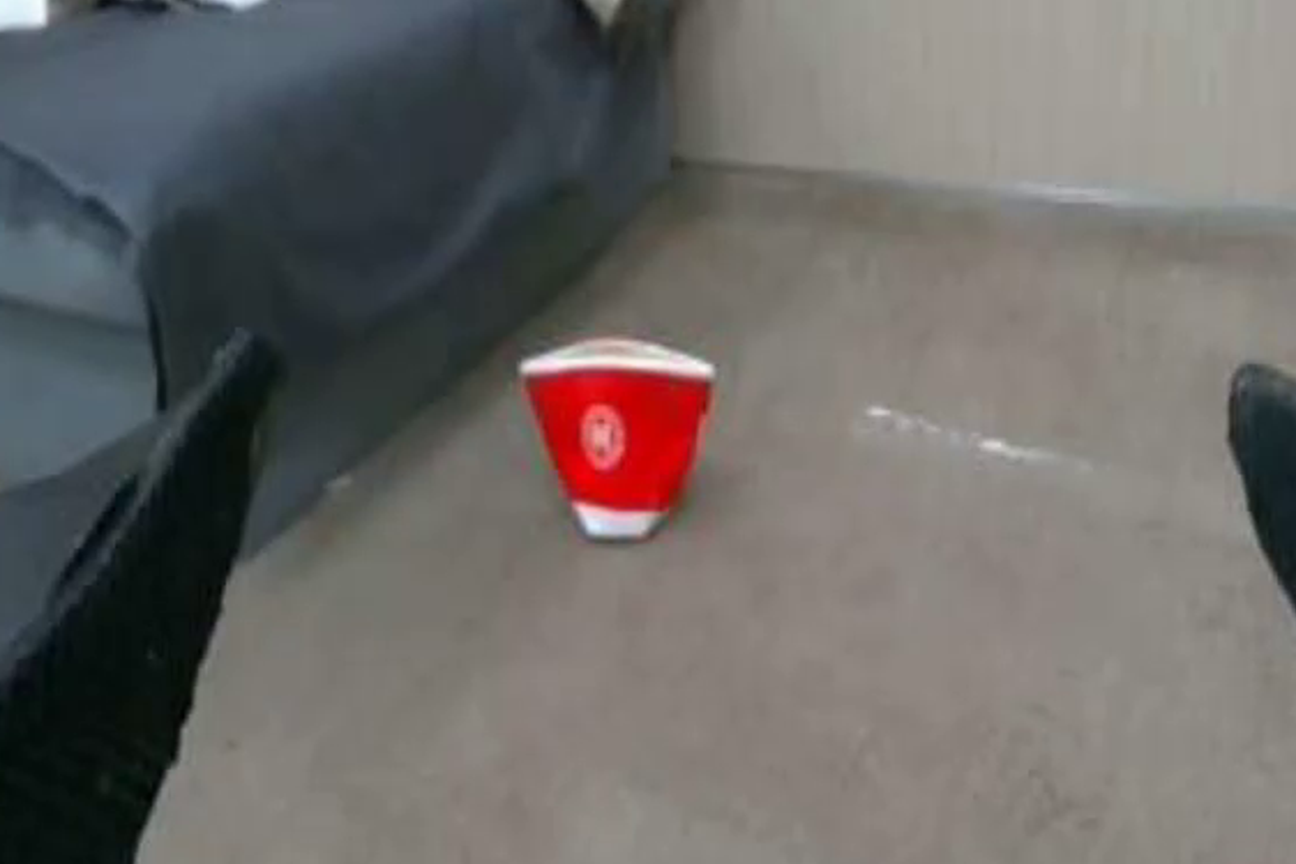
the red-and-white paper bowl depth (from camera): 33 inches
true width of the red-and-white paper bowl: 5 inches
